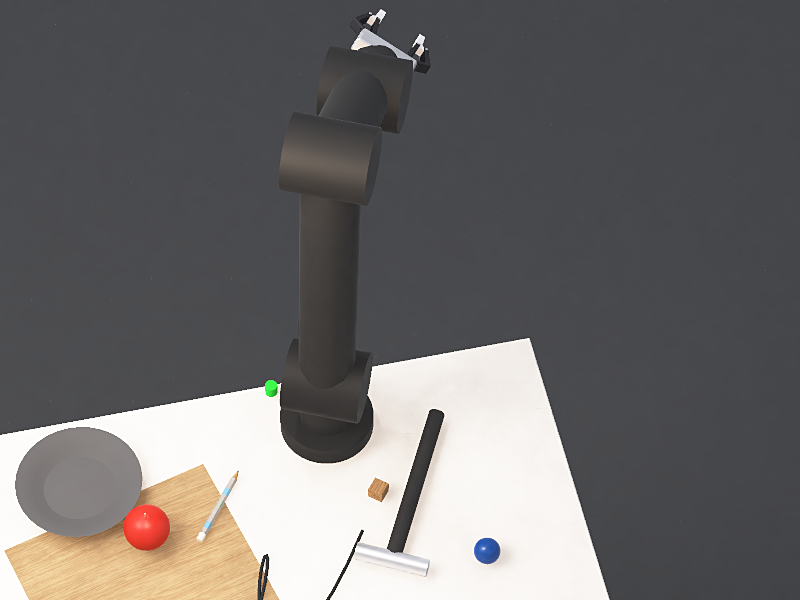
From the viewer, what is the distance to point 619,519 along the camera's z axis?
16.700 feet

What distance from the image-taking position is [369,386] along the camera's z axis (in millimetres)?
4179

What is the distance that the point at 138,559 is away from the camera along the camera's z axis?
13.130ft

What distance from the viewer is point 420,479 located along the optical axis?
13.323 ft

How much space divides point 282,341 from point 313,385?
1.323 meters

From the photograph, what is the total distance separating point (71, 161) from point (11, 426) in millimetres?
641

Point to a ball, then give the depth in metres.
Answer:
(487, 550), 3.979 metres

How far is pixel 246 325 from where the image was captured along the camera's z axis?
17.453 ft

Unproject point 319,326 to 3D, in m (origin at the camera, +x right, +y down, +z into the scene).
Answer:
(-0.115, 0.038, 3.862)

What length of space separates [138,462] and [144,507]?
10.6cm

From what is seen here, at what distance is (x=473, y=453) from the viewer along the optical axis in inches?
162.02

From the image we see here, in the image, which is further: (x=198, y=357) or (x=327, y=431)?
(x=198, y=357)

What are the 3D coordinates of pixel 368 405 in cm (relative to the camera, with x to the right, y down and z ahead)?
(-4.8, 16.1, 411.9)

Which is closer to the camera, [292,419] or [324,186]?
[324,186]

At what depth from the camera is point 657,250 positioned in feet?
17.846

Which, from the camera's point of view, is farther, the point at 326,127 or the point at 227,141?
the point at 227,141

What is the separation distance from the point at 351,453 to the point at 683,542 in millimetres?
1167

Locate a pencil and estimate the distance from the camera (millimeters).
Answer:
(217, 507), 4042 millimeters

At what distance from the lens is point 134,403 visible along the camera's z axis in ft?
17.105
